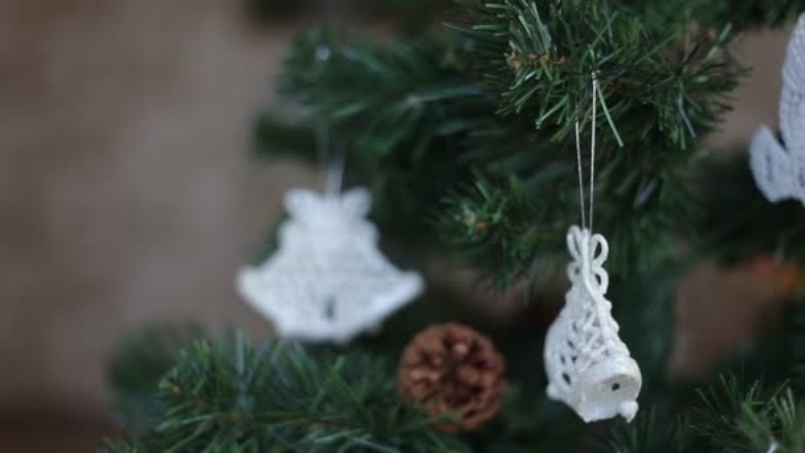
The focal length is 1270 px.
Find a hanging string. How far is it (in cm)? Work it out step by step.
Pixel: (591, 160)
Endpoints: (584, 227), (592, 73)
Apparent span = sqrt((592 - 584)^2 + (227 - 73)^2) = 154 px
Real span: about 5.4 cm
Distance = focal length * real span / apparent span = 1270 * 5.4 / 154 = 44.5 cm
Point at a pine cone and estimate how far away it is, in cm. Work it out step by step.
Pixel: (453, 375)
Endpoints: (411, 342), (498, 409)
Apparent span = sqrt((498 - 411)^2 + (409 - 342)^2) = 110 px
Real span: about 4.4 cm
Distance = focal length * real span / apparent span = 1270 * 4.4 / 110 = 50.8 cm
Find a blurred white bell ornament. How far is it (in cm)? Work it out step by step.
Pixel: (327, 270)
Endpoints: (246, 301), (379, 251)
Apparent span = sqrt((379 - 246)^2 + (301 - 251)^2) = 142 px
Real span: about 6.7 cm
Distance = focal length * real span / apparent span = 1270 * 6.7 / 142 = 59.9 cm
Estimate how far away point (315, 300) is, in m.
0.60
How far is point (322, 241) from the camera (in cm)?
61.1
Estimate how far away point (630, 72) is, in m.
0.44
